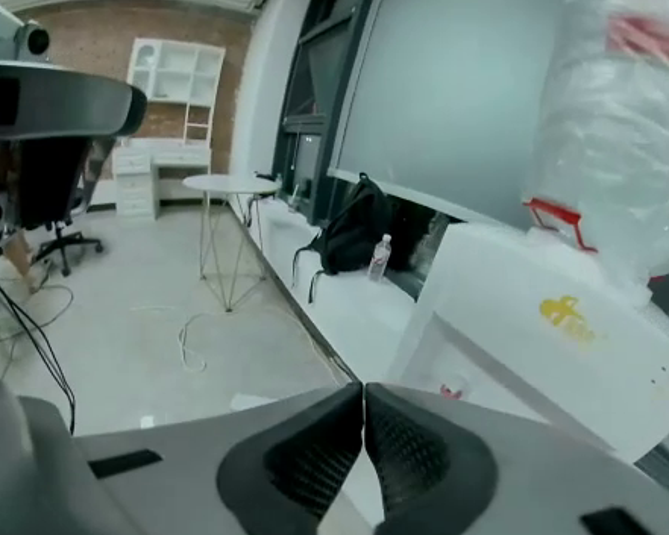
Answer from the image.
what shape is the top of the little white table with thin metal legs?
round

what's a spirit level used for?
it's used to check whether a surface is perfectly horizontal or vertical.

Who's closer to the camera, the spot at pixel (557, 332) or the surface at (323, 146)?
The spot at pixel (557, 332).

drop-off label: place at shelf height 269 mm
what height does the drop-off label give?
the label says 269 mm.

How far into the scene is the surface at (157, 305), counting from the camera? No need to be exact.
4 ft.

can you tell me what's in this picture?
it's a room with a pale floor seen from above a gripper, with a white desk and shelves by a brick wall, a small table, an office chair, and a backpack on a ledge by the windows.

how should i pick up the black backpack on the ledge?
by its top handle or a strap

